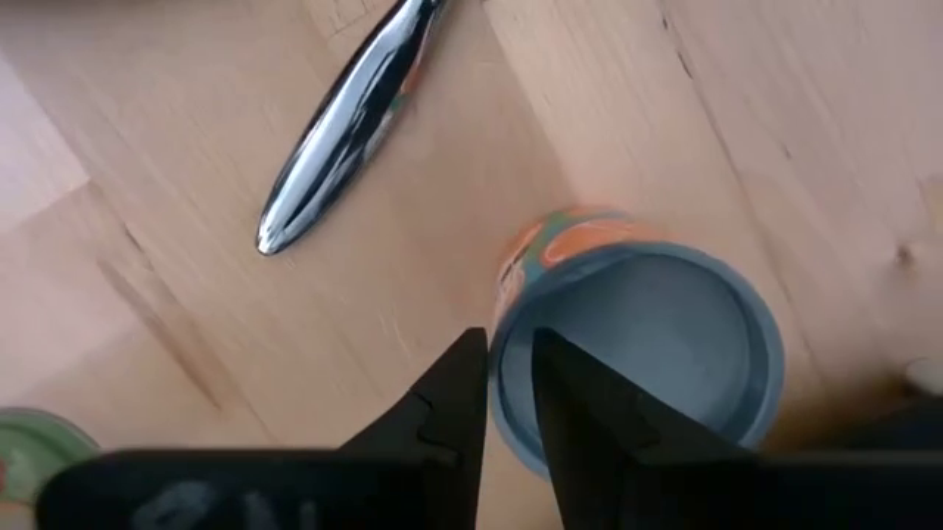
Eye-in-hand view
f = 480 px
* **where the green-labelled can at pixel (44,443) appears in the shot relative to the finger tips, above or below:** below
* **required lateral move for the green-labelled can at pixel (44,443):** left
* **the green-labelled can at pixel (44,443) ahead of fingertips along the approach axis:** 1.9 inches
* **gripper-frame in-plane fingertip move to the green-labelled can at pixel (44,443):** left by 6.8 inches, down by 2.9 inches
